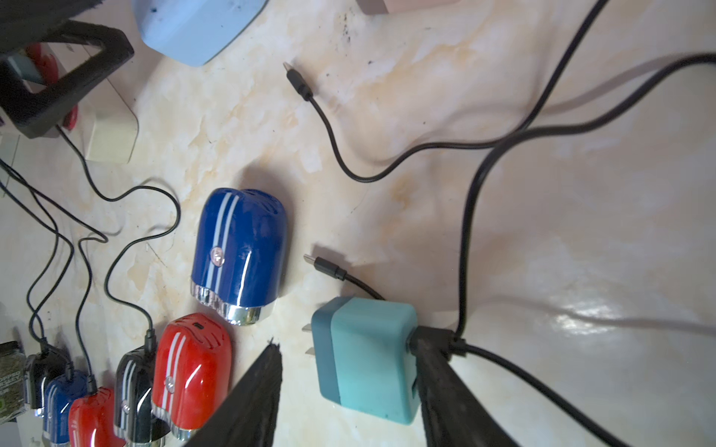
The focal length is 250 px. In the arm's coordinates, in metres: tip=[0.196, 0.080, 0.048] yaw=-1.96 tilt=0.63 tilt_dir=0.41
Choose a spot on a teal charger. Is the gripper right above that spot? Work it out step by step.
Teal charger: at (367, 356)
Spot straight below the gripper: (363, 342)
Gap right in the picture ~ 0.002 m
Gap up in the picture ~ -0.005 m
Picture right, in the arm's axes = (cos(yaw), sin(yaw)) = (cos(-1.96), sin(-1.96)) = (-0.379, -0.925)
Picture up, in the arm's axes = (-sin(yaw), cos(yaw)) = (0.925, -0.379)
Move = gap right * picture right + gap up * picture up = 0.002 * (-0.379, -0.925) + (-0.005) * (0.925, -0.379) = (-0.005, 0.000) m
Goal = tip + move = (0.196, 0.080) + (-0.005, 0.000) = (0.191, 0.080) m
Distance to move = sqrt((-0.005)**2 + 0.000**2) = 0.005 m
Lined up (within 0.02 m)? 0.005 < 0.02, so yes
